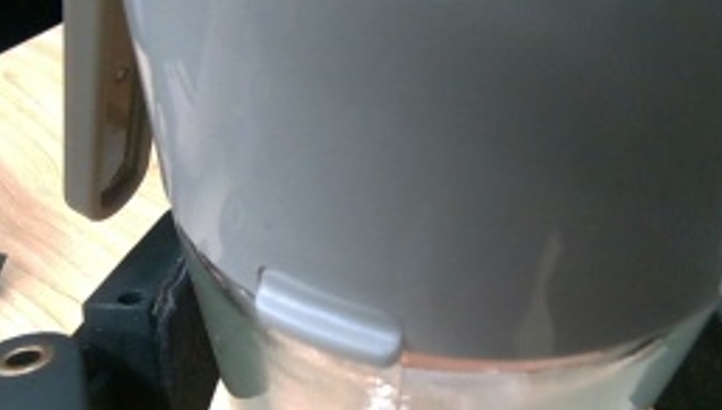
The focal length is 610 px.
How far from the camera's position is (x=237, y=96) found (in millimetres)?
47

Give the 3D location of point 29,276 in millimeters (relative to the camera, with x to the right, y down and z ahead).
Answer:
(-189, 41, 349)

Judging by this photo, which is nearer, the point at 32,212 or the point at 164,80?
the point at 164,80

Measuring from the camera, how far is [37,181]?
1.347 ft

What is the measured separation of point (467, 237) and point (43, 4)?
1.328 m

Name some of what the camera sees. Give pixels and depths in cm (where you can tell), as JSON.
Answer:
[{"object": "beige strap", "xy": [99, 96]}, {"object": "jar", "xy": [476, 139], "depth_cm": 4.3}]

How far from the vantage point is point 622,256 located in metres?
0.051

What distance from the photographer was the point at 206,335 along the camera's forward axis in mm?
85

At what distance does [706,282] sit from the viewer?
57 millimetres

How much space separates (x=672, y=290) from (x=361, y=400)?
0.032 metres

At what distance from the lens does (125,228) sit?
369 millimetres

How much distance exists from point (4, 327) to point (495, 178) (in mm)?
349

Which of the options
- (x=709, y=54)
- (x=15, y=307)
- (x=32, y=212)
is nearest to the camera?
(x=709, y=54)

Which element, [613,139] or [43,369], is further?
[43,369]

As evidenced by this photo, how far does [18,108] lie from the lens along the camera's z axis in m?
0.480

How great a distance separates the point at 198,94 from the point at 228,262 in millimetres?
18

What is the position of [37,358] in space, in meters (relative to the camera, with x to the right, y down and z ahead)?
(-0.036, 0.017, 0.068)

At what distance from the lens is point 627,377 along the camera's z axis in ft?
0.211
